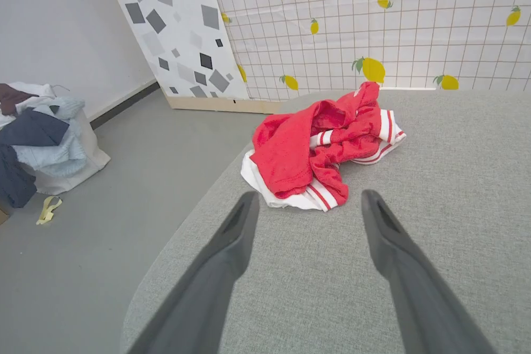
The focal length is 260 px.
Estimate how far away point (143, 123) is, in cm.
151.1
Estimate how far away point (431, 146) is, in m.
0.314
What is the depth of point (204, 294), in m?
0.064
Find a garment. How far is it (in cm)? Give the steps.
Location: (341, 131)
Endpoints: (246, 181), (399, 128)
Size in pixels = √((399 - 246)² + (181 - 128)²) = 162 px
Real size ≈ 19.8 cm
Depth = focal length × real size / size in pixels = 260 × 19.8 / 162 = 31.8 cm
